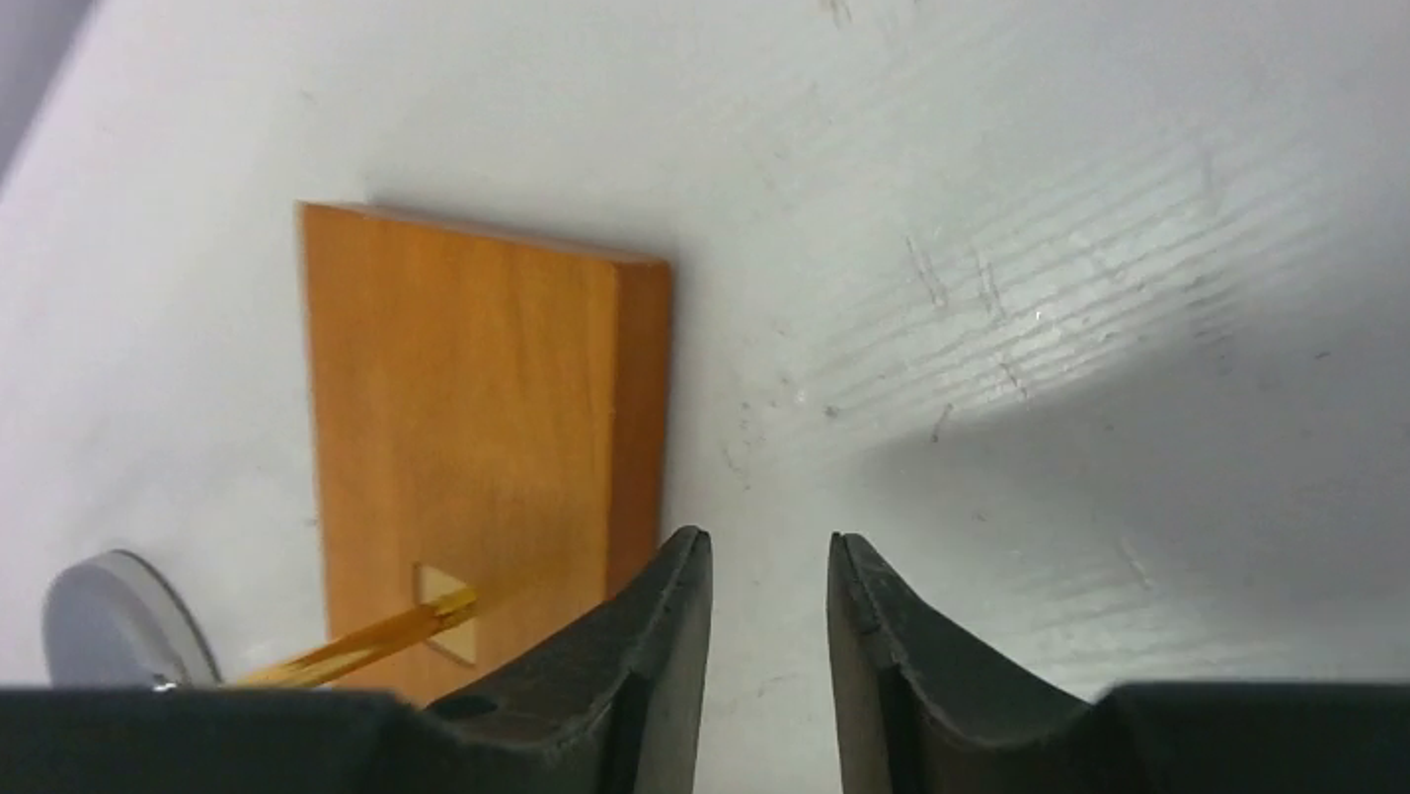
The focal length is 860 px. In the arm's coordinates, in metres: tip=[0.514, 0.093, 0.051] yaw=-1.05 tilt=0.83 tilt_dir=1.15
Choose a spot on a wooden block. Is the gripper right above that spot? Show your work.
Wooden block: pixel (484, 334)
Spot straight below the gripper: (870, 491)
Error right in the picture ≈ -0.093 m
Error up in the picture ≈ 0.030 m
Picture right, in the arm's axes = (cos(yaw), sin(yaw)) = (cos(-1.05), sin(-1.05)) = (0.498, -0.867)
Picture up, in the arm's axes = (-sin(yaw), cos(yaw)) = (0.867, 0.498)
Move = error right · picture right + error up · picture up = -0.093 · (0.498, -0.867) + 0.030 · (0.867, 0.498) = (-0.020, 0.096) m
New position = tip + move = (0.514, 0.093) + (-0.020, 0.096) = (0.494, 0.189) m
Distance to move = √((-0.020)² + 0.096²) = 0.098 m
Lined up (within 0.02 m)? 0.098 ≥ 0.02, so no
